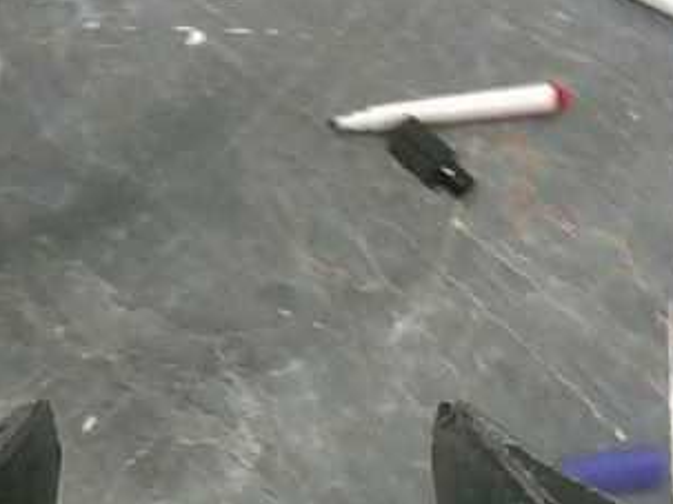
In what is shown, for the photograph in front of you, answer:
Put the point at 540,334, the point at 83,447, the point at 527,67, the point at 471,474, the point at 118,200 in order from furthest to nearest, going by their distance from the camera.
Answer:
the point at 527,67, the point at 118,200, the point at 540,334, the point at 83,447, the point at 471,474

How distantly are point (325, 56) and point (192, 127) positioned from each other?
59 mm

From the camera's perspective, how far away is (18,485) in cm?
11.9

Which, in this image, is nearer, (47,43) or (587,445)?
(587,445)

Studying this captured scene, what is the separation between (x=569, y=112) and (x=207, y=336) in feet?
0.514

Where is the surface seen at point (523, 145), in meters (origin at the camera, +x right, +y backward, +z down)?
(0.066, -0.357, -0.038)

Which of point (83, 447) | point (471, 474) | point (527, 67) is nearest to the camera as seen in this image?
point (471, 474)

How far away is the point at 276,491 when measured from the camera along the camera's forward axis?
0.975 ft

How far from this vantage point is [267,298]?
1.075 feet

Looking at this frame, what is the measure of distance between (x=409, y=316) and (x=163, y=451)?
0.093 m

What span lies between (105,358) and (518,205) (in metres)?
0.153

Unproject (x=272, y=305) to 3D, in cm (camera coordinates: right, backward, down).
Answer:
(-2.3, -32.7, 1.8)

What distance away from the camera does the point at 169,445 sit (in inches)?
11.95

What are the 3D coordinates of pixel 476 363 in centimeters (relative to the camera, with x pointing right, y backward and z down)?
(4.5, -31.8, 3.7)

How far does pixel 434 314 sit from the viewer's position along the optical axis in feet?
1.070

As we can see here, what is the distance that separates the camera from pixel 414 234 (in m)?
0.340

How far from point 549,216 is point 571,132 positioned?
0.120 ft

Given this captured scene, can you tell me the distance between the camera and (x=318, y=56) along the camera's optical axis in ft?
1.228

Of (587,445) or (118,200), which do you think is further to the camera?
(118,200)

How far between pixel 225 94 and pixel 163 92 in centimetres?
2.4

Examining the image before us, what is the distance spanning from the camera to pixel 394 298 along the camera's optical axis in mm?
328

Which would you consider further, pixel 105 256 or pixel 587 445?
pixel 105 256

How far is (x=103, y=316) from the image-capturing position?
32.4 cm
